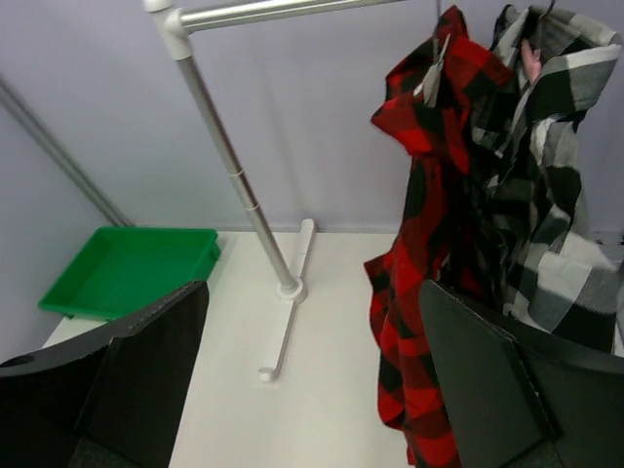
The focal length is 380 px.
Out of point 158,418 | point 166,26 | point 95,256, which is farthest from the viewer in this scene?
point 95,256

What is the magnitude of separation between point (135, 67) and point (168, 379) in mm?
716

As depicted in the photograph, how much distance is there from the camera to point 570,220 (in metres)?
0.231

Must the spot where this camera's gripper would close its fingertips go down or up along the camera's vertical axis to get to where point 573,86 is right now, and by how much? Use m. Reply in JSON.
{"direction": "up", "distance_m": 0.124}

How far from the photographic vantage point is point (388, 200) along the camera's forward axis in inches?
30.69

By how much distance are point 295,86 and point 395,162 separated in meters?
0.222

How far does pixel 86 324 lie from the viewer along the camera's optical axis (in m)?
0.854

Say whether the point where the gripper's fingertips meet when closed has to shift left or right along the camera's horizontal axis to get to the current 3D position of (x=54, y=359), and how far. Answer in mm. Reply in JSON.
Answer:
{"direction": "left", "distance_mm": 50}

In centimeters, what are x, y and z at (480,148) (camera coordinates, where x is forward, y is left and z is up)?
(40.5, -17.5, 9.5)

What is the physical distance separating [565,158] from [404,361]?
185 mm

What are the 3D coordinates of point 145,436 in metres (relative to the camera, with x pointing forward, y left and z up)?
(0.097, 0.044, -0.051)

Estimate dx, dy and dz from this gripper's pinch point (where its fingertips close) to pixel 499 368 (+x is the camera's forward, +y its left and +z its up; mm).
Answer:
(-63, -43, -10)

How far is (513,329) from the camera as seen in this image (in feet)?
0.306

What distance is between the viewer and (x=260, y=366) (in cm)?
68.2

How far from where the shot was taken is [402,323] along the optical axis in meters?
0.284

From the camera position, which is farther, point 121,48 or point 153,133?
point 153,133

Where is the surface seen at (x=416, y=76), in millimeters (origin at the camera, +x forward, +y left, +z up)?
(351, -93, 149)

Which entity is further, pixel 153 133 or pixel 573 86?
pixel 153 133

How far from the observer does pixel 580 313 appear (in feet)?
0.802

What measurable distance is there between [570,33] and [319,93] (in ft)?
1.264

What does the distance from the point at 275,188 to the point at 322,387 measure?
41.7cm

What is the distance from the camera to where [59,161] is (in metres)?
0.898

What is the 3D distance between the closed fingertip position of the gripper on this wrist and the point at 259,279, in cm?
68.2

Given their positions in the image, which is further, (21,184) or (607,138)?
(21,184)

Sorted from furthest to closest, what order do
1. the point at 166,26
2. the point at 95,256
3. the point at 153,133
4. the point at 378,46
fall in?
the point at 95,256 → the point at 153,133 → the point at 378,46 → the point at 166,26

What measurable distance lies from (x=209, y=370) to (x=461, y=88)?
0.616 m

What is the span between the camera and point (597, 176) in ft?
2.052
